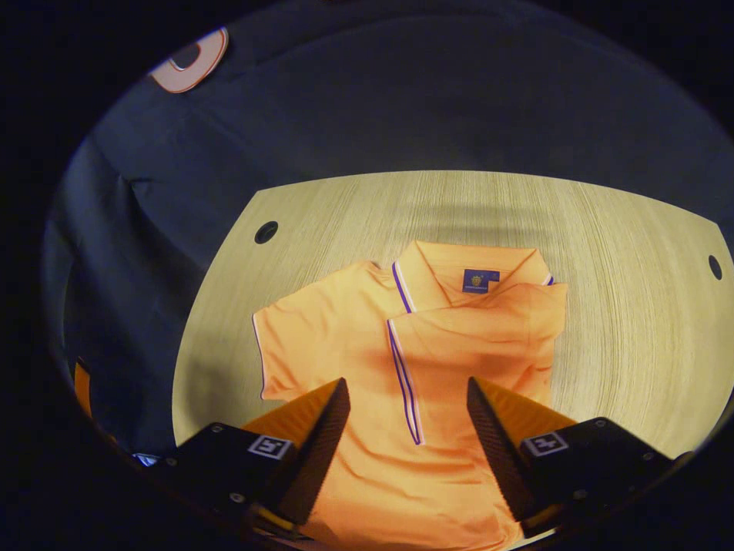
Q1. Depth estimate for the spot at 524,286, please. Give it in millimeters. Leave out the unit.
A1. 228

Q2. Check if the spot at 287,233 is closer to camera than the spot at 448,309. True or false?
A2. false

Q3. I need to know: is the spot at 542,357 over 300 mm from the camera? True or false?
A3. false

Q4. Which has the lower depth value, the spot at 561,300 or the spot at 549,149?
A4. spot at 561,300

Q5. how far is the spot at 524,286 from the spot at 561,300 in real life
Give it in millimeters. Leave out the unit.
A5. 50

Q6. Need depth of the spot at 397,187 from the camera. Give it in millimeters. Leave out the unit.
A6. 402

Q7. The spot at 448,309 from the spot at 397,187, distance? Give it in millimeters. Leave out the unit.
A7. 265

